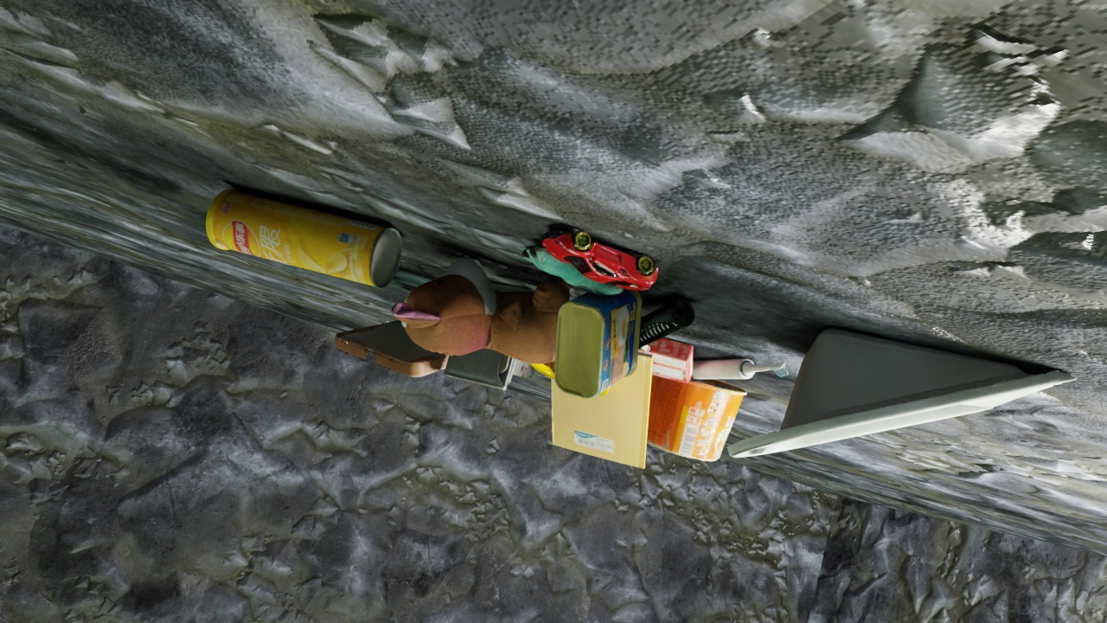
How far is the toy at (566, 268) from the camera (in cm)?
76.1
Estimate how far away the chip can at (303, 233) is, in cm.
89.8
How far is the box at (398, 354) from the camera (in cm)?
115.2
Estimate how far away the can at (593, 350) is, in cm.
80.0
